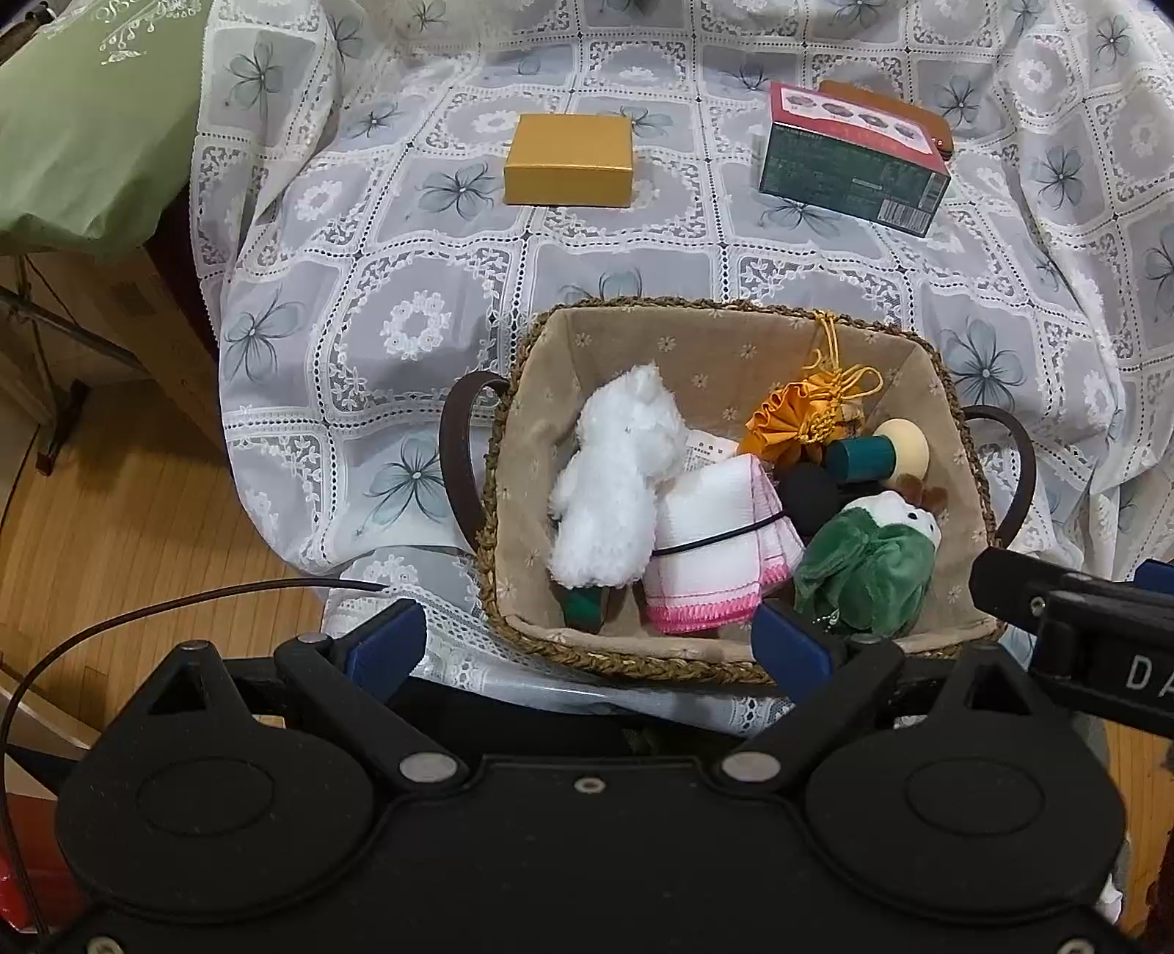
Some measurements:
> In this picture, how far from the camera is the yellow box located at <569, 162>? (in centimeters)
Roughly 32.3 cm.
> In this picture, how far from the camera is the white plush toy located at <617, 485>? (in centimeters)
Roughly 24.8 cm.
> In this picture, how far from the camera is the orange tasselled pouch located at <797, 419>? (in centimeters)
Roughly 26.1 cm.
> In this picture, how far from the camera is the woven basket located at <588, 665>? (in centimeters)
Roughly 19.8 cm.
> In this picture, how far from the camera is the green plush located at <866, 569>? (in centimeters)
Roughly 21.8 cm.
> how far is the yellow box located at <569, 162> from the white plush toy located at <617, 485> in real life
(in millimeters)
Roughly 228 mm.
